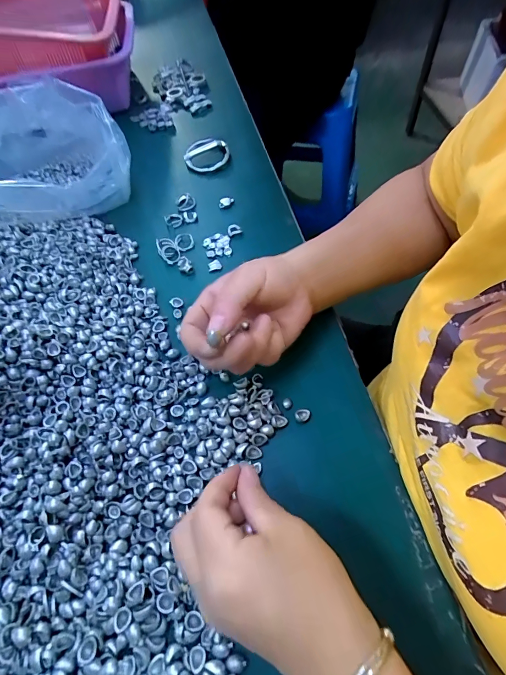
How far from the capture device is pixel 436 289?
0.22 meters

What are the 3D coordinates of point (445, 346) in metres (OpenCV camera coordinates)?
(0.116, 0.005, 0.216)

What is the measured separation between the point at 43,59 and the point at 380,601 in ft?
2.36

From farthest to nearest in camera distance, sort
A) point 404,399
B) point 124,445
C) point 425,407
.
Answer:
point 124,445, point 404,399, point 425,407

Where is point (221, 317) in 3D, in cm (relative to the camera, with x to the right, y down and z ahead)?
(-2.1, -1.3, 23.8)

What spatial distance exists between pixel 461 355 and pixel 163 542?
9.01 inches

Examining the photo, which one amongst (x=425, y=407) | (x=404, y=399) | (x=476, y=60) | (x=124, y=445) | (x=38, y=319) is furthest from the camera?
(x=476, y=60)

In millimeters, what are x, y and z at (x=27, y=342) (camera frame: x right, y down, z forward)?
(-191, 4, 307)

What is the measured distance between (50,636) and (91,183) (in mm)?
401

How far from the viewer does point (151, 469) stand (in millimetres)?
277

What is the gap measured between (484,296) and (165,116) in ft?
1.68

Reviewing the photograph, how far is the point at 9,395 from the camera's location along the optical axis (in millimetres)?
298

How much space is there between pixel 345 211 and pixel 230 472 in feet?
3.87

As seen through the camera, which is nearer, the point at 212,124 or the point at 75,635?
the point at 75,635

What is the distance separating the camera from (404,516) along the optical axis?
9.86 inches

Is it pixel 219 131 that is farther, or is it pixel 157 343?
pixel 219 131

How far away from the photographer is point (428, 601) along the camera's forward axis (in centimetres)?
22.6

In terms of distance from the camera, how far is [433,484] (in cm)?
20.2

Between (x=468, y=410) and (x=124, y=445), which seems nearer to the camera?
(x=468, y=410)

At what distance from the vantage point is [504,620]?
153 millimetres

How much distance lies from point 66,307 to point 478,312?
33.2 cm

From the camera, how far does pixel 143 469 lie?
10.92 inches

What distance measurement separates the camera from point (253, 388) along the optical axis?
0.30 meters
